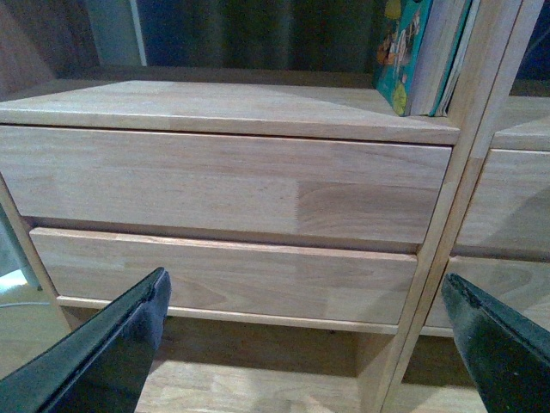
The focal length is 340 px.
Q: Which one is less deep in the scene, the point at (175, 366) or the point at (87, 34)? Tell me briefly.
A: The point at (87, 34), by the look of it.
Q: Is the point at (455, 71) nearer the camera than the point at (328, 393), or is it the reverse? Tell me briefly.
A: The point at (455, 71) sits closer.
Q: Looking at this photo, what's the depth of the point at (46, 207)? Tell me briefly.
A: Depth: 0.468 metres.
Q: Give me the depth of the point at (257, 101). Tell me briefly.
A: About 0.441 metres from the camera.
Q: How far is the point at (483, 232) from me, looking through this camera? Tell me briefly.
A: Approximately 0.424 metres.
